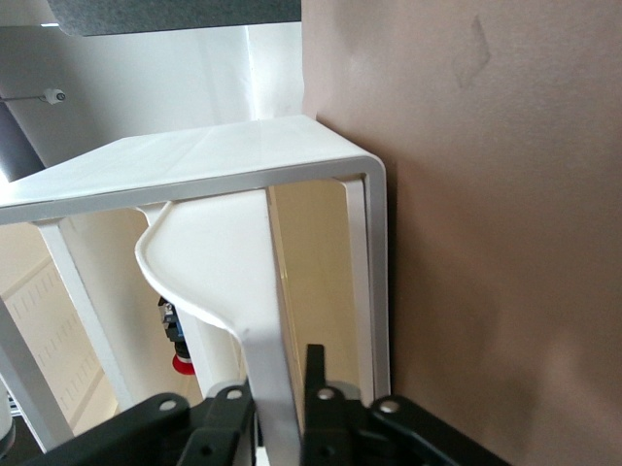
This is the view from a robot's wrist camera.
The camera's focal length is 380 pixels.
The surface at <502, 217> closer than 7 cm to the lens?
[A] No
[B] Yes
[A]
Along the viewing direction, how far away is the surface at <281, 297>?
[A] 13.2 cm
[B] 6.9 cm
[C] 48.3 cm
[D] 25.2 cm
[A]
Which is farther away in this picture, the surface at <491, 379> or the thin white wall @ <262, 369>?
[A] the surface at <491, 379>
[B] the thin white wall @ <262, 369>
[A]
Going by depth from the camera, is the surface at <387, 194> the nearer one relative to the surface at <568, 327>?
[A] No
[B] Yes
[A]
From the camera's point of view, is the surface at <216, 429> more than 4.9 cm away?
[A] No
[B] Yes
[B]
I'd like the distance from the camera to the surface at <470, 202>.
[A] 16.0 cm
[B] 27.9 cm
[A]
